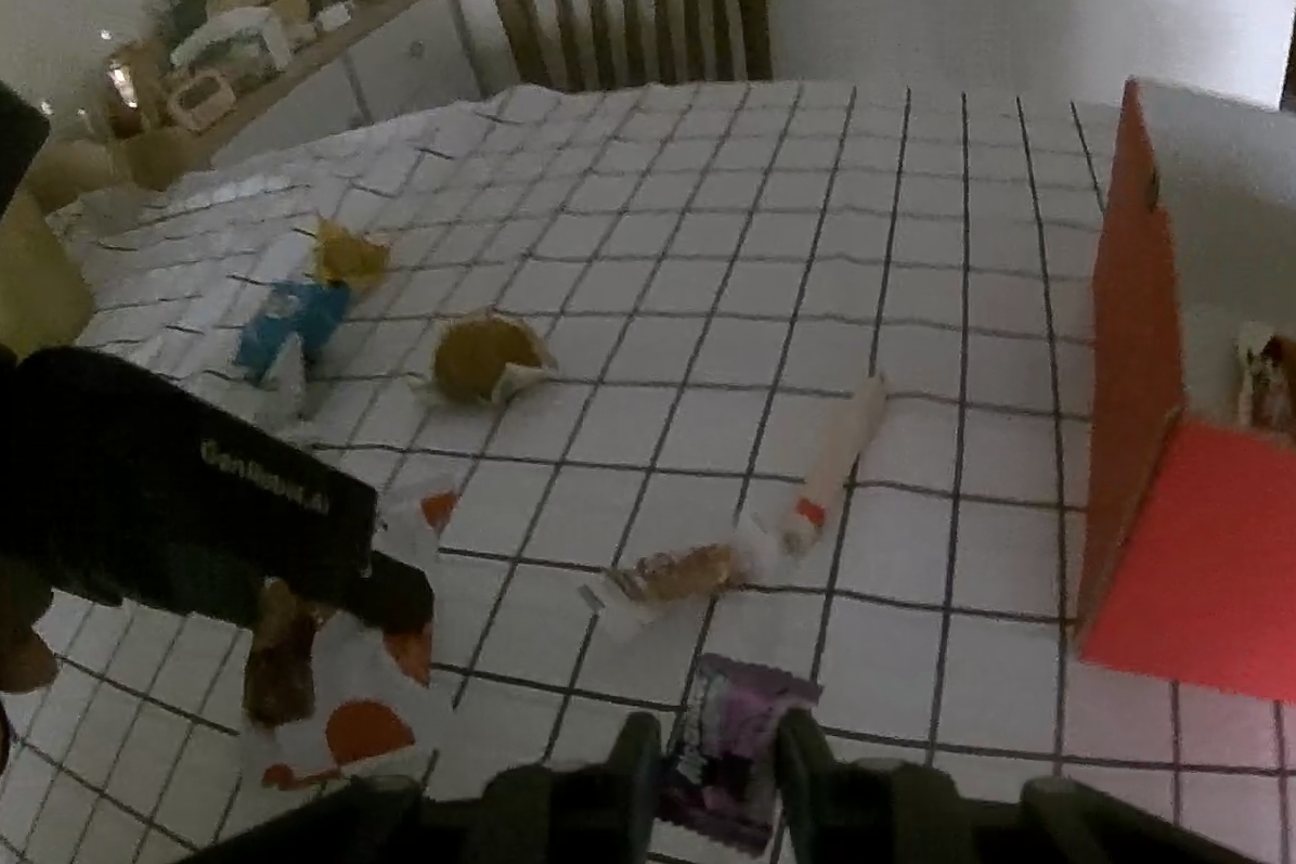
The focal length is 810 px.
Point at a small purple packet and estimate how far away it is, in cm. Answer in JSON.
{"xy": [717, 784], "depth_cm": 12.7}
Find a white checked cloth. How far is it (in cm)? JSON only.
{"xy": [717, 255], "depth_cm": 39.6}
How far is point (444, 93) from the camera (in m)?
1.08
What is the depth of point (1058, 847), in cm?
7.5
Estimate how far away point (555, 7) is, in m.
1.04
